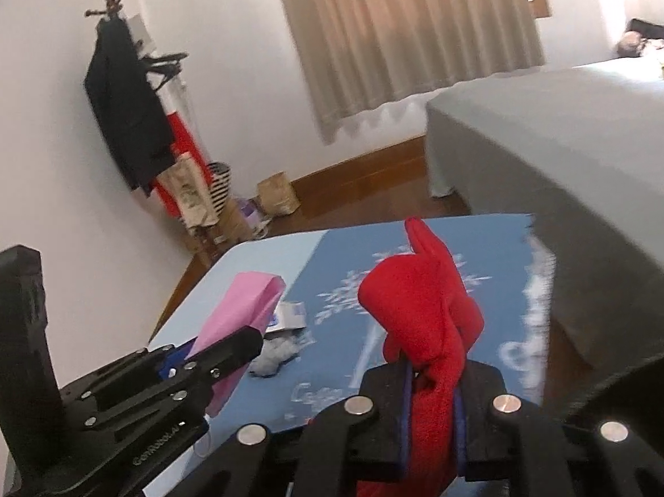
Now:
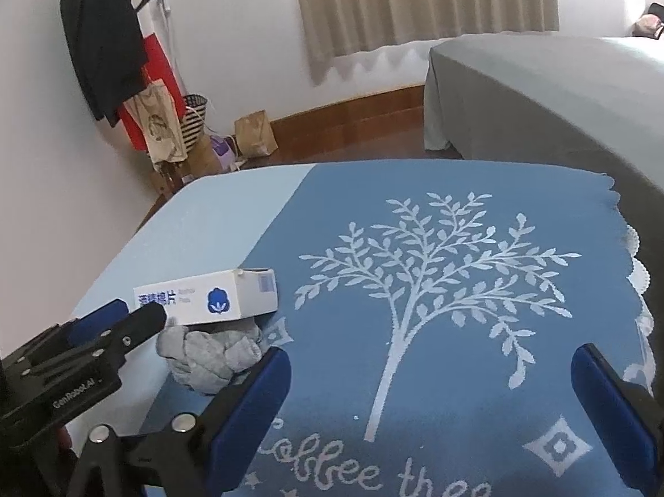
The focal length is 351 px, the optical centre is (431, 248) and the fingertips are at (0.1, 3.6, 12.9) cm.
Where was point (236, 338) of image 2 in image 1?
[281, 342]
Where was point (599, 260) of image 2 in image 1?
[505, 280]
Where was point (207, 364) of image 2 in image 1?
[265, 355]
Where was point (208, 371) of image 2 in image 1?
[266, 359]
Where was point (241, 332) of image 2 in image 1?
[284, 338]
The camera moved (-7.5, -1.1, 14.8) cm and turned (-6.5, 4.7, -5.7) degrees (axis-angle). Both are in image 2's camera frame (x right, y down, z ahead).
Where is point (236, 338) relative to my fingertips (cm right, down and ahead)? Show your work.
Same point in image 1: (281, 342)
Lens distortion: large, but it mostly cancels out here
Without the rotation = (281, 342) rotated by (6.5, -4.7, 5.7) degrees = (242, 286)
Disparity in y = 286 - 338 = -52 px
Pixels from centre = 286 - 248 = 38 px
Depth = (focal length * move down - pixels from centre * move ahead) / disparity = (351 * (-1.1) - 38 * 14.8) / (-52) = (-386.1 - 562.4) / (-52) = -948.5 / (-52) = 18.2 cm
Right of the camera ≈ -11.7 cm
Down from the camera ≈ 5.4 cm
From the fingertips = (right, down, depth) - fingertips = (-11.7, 5.4, 18.2) - (0.1, 3.6, 12.9) = (-11.8, 1.8, 5.3) cm
Between the fingers? no
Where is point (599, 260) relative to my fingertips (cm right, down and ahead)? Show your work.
Same point in image 1: (505, 280)
Lens distortion: too large to triangulate
Depth ≈ 23.3 cm
Right of the camera ≈ 12.2 cm
Down from the camera ≈ 0.9 cm
From the fingertips = (right, down, depth) - fingertips = (12.2, 0.9, 23.3) - (0.1, 3.6, 12.9) = (12.1, -2.7, 10.4) cm
Between the fingers? no
